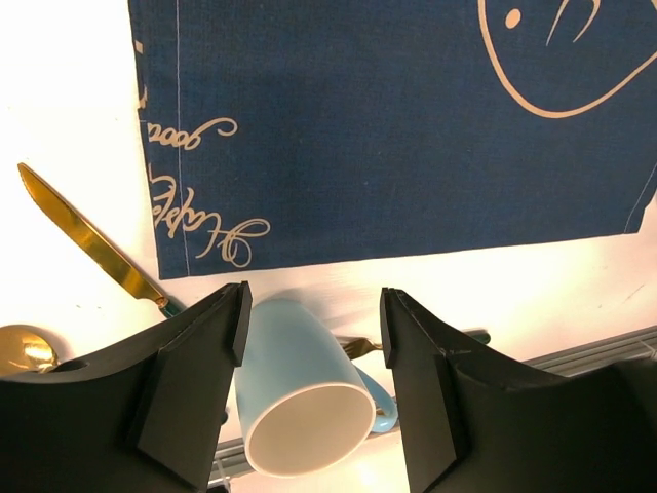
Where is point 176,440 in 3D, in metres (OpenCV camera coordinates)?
(-0.034, 0.042, 0.089)

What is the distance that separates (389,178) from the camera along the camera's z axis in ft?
0.959

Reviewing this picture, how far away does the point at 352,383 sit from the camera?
237mm

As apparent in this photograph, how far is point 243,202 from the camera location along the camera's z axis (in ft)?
0.870

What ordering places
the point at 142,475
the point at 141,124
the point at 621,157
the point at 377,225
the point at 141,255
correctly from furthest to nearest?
the point at 621,157
the point at 377,225
the point at 141,255
the point at 141,124
the point at 142,475

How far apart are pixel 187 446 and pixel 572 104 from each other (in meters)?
0.356

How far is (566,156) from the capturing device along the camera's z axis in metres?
0.341

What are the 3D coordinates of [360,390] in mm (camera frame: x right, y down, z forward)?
(19, 84, 240)

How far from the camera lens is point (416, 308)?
0.119 metres

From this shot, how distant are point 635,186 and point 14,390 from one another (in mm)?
485

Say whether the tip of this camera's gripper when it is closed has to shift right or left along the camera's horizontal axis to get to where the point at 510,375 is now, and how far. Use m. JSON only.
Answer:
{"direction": "right", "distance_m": 0.037}

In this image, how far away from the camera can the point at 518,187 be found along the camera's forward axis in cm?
33.9

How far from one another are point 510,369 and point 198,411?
7.6cm

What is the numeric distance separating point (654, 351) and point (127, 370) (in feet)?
2.326

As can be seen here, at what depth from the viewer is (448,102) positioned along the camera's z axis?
27.9 centimetres

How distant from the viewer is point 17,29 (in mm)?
189

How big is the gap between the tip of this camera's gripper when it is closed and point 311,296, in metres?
0.176

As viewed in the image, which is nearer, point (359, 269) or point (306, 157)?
point (306, 157)

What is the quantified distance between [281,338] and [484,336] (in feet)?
0.822

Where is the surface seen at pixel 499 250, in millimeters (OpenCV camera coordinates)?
(158, 0, 371)

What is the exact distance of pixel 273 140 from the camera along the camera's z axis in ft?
0.825

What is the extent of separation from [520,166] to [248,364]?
262mm

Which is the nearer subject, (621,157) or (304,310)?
(304,310)

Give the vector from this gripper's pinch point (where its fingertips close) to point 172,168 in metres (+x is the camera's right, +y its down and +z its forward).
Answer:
(-0.086, -0.065, 0.088)

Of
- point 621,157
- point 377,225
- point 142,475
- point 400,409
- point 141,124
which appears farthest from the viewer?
point 621,157

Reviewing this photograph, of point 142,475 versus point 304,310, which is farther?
point 304,310

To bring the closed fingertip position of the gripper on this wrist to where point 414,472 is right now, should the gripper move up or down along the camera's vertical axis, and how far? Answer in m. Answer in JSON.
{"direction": "down", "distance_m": 0.040}
